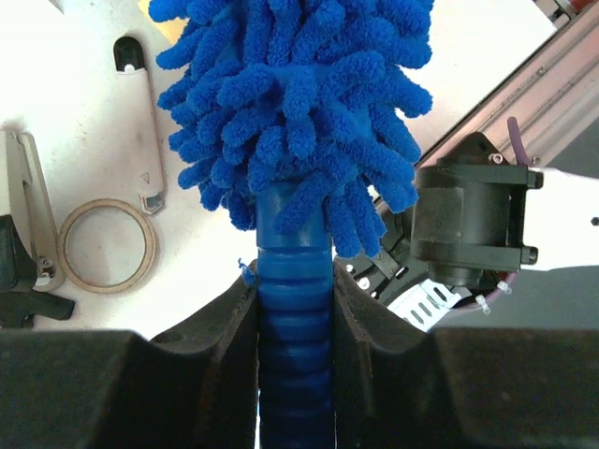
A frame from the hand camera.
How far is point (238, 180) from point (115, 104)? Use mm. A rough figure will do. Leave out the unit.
313
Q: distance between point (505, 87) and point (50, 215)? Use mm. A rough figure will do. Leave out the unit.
476
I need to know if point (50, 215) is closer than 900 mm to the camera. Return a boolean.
True
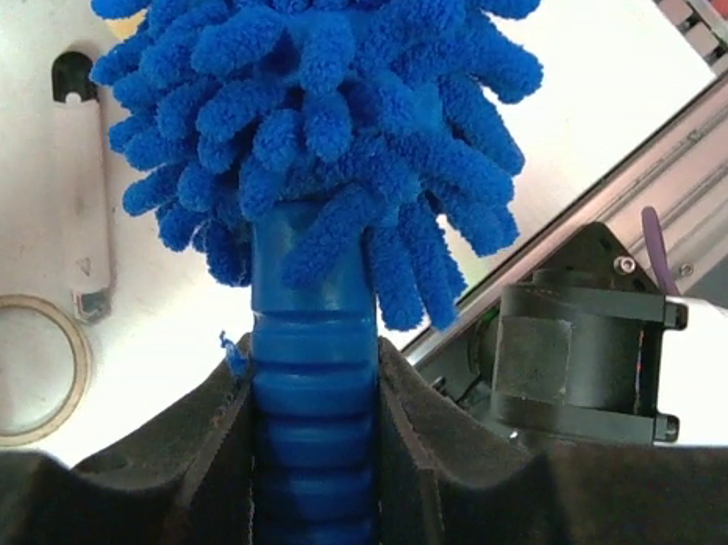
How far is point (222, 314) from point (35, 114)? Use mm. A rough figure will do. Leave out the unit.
177
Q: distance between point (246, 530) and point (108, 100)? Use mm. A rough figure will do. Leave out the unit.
353
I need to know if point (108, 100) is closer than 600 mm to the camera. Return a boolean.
True
